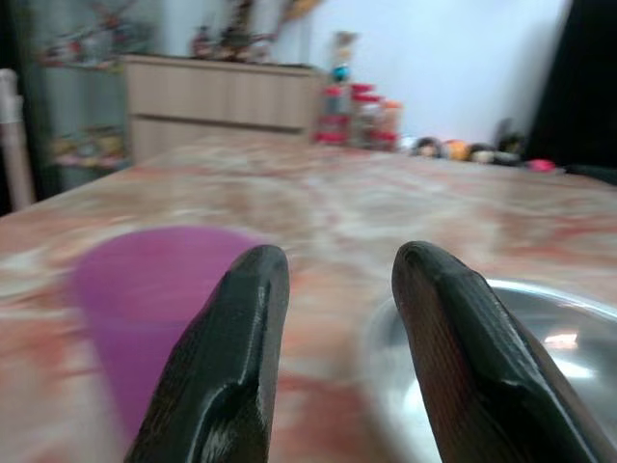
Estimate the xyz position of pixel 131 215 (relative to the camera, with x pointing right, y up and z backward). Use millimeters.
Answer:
(-184, 20, -397)

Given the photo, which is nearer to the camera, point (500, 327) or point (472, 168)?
point (500, 327)

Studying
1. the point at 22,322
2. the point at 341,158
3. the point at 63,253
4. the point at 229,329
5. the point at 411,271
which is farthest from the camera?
the point at 341,158

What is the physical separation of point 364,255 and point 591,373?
0.191 m

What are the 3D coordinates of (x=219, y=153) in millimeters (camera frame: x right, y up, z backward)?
(-169, 148, -711)

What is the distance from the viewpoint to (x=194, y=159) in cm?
65.8

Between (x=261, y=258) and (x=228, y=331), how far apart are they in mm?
26

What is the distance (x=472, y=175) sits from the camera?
767 mm

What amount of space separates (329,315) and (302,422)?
0.285 feet

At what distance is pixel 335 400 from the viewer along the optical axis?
0.630ft

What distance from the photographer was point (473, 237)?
1.404ft

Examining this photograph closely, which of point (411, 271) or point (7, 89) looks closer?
point (411, 271)

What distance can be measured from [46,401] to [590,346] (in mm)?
273

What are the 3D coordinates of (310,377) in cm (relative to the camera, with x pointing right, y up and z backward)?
(0.0, -7.6, -20.7)

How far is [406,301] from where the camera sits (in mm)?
93

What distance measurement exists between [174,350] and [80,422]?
149 millimetres

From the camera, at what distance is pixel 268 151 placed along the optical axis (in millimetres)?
765

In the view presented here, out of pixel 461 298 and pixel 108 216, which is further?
pixel 108 216

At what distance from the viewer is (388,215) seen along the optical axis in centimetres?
47.1

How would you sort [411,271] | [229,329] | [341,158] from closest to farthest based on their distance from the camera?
[229,329], [411,271], [341,158]

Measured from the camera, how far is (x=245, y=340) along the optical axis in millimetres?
61

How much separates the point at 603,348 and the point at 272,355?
0.210 meters

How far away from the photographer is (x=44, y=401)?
182 mm
